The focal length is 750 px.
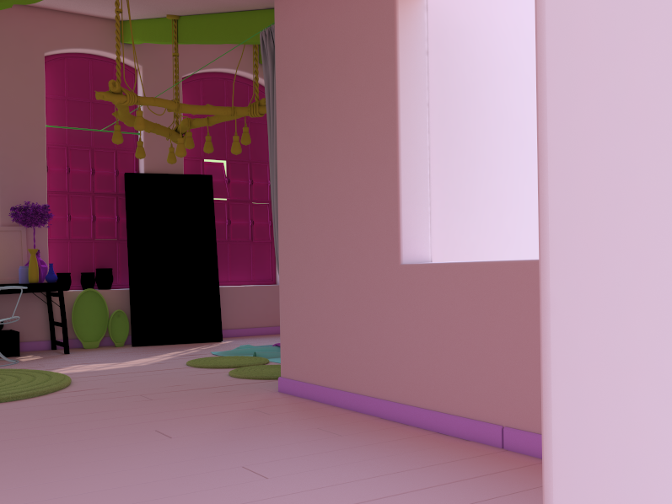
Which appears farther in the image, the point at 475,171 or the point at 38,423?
the point at 475,171

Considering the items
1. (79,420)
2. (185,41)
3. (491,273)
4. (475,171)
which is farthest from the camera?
(185,41)

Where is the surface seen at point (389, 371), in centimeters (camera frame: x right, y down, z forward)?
(32, 71, 445)

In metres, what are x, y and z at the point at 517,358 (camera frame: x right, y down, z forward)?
(0.87, 0.52, 3.64)

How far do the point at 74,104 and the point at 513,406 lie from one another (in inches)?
297

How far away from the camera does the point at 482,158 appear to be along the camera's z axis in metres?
4.87

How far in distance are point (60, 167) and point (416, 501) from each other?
7.65m

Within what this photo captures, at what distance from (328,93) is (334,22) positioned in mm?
457

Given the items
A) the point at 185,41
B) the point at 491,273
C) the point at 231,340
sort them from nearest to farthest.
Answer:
the point at 491,273 < the point at 185,41 < the point at 231,340

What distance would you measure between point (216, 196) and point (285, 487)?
7.61 metres

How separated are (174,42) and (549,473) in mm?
7881

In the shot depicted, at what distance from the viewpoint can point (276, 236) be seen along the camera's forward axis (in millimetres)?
5614

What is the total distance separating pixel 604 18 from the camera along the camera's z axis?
0.66m

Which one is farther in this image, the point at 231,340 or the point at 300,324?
the point at 231,340

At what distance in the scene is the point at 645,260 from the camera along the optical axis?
0.63m

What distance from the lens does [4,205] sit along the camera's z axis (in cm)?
864

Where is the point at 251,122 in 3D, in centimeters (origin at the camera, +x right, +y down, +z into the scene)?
(-122, -186, 1079)

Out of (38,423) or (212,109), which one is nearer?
(38,423)

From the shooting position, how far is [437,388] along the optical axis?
162 inches

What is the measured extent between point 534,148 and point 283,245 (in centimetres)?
187

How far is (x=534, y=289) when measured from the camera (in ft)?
11.7

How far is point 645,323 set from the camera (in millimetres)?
630

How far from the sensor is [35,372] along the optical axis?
6.43 meters
